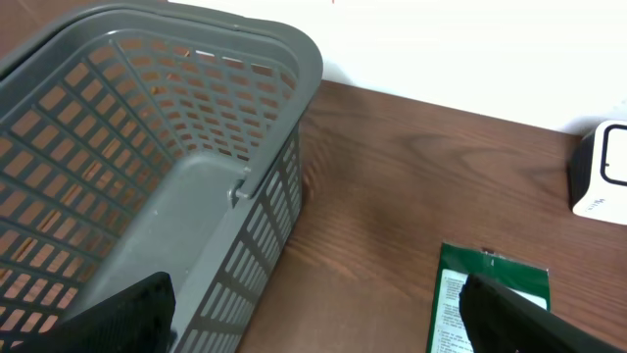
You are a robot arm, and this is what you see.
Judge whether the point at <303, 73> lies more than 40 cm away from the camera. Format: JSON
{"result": false}
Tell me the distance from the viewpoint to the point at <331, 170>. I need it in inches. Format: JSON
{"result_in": 21.2}
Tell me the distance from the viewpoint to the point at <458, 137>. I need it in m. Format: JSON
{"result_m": 0.550}
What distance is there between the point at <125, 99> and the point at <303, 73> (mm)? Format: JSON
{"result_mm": 288}
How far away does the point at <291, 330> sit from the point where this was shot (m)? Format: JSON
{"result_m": 0.420}
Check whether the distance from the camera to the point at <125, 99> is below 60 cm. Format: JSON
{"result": true}
